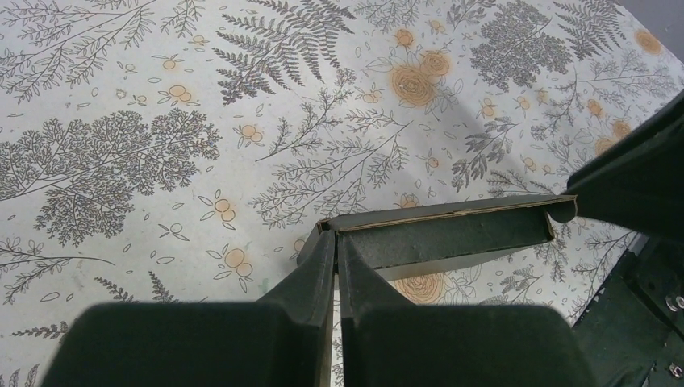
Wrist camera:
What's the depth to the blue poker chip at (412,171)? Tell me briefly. I'd need a view that shows the blue poker chip, and this one doesn't.
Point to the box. (452,234)
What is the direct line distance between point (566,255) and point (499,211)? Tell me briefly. Point (499,211) lies at a distance from point (566,255) of about 16.6 cm.
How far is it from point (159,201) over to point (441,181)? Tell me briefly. The real-world distance between point (159,201) and point (441,181) is approximately 20.9 cm.
